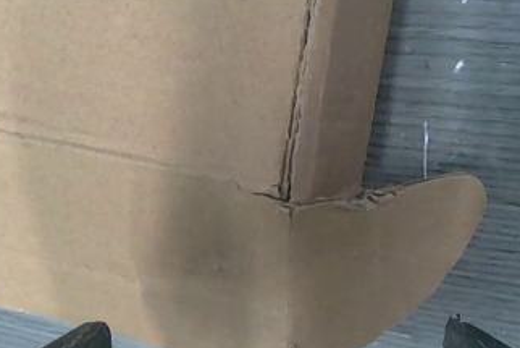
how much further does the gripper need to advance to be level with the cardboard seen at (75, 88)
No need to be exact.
0.04 meters or so.

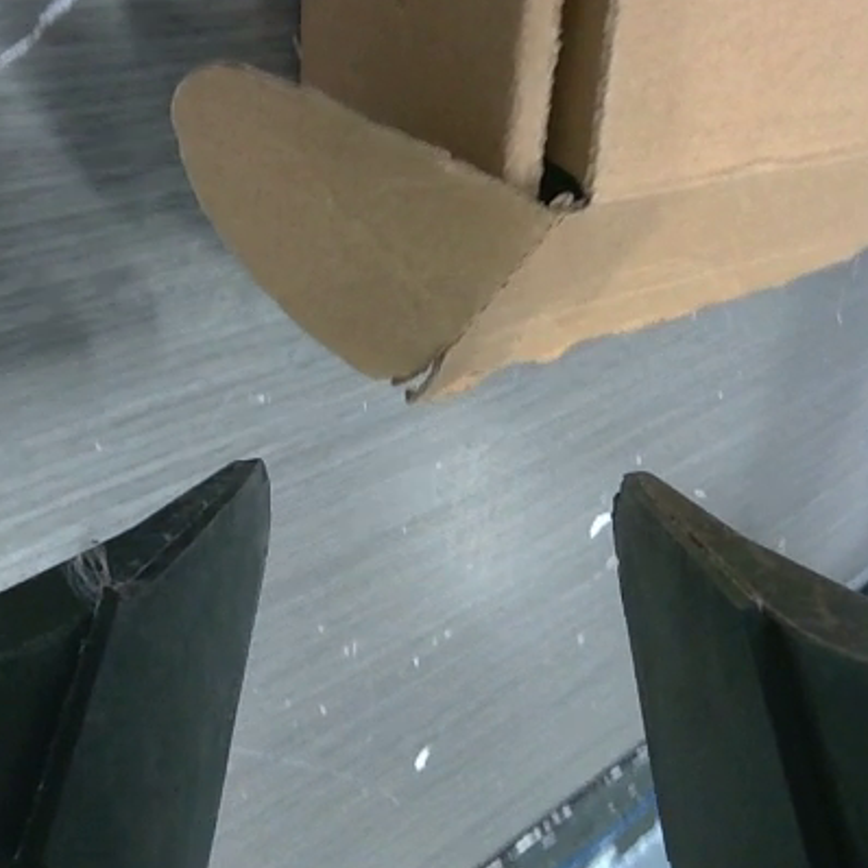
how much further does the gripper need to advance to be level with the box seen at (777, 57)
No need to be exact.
0.04 meters or so.

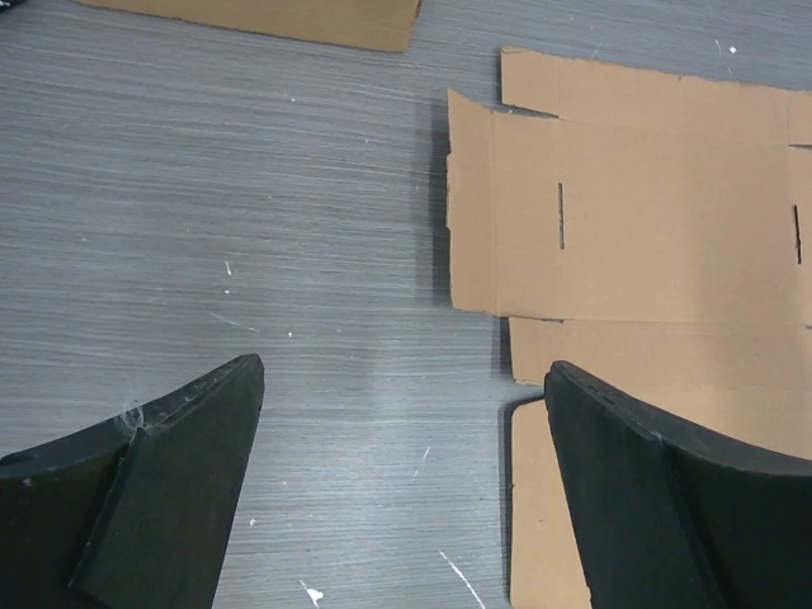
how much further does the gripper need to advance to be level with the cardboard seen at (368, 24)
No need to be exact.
0.33 meters or so.

